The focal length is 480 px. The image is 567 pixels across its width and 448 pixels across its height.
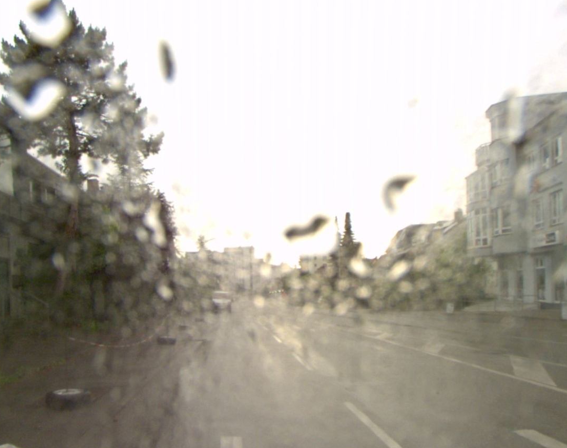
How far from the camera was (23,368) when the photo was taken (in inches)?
386

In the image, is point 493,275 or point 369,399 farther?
point 493,275

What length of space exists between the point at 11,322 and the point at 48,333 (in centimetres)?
188

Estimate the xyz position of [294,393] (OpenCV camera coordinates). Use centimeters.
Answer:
(16, 289, 786)

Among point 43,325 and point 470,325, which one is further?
point 470,325

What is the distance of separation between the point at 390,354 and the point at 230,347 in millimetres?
5168

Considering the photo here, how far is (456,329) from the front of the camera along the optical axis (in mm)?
20380

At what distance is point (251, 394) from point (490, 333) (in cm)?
1303

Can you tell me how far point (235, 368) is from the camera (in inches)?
417

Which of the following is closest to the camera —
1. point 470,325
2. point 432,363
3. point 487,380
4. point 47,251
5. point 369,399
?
point 369,399

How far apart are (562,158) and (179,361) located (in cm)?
2296

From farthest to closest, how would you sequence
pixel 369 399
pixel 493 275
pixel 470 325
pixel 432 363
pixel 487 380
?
pixel 493 275
pixel 470 325
pixel 432 363
pixel 487 380
pixel 369 399

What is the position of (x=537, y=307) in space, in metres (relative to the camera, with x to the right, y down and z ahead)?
(13.72, 4.78, 27.60)

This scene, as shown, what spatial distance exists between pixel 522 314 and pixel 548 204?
6.09 metres

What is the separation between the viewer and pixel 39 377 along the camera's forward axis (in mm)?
9092

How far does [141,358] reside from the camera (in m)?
12.2

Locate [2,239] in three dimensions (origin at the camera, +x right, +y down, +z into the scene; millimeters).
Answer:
(-10121, 546, 16258)

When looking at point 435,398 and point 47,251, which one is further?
point 47,251

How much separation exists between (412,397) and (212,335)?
13.5 metres

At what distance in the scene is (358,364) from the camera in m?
11.0

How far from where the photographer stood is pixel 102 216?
19.7 metres

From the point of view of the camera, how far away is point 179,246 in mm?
30840

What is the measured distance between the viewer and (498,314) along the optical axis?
26316mm
